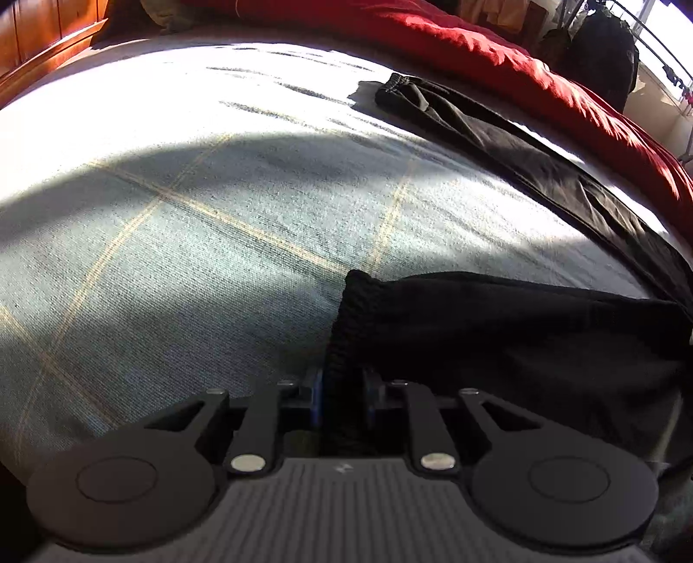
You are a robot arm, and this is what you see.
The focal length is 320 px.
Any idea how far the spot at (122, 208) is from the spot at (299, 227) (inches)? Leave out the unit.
5.2

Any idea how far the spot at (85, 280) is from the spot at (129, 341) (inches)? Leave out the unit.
2.2

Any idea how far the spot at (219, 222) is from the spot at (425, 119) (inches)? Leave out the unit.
10.7

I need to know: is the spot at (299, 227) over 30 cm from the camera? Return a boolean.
False

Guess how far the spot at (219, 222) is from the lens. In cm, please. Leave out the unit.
19.7

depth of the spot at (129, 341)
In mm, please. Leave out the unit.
143

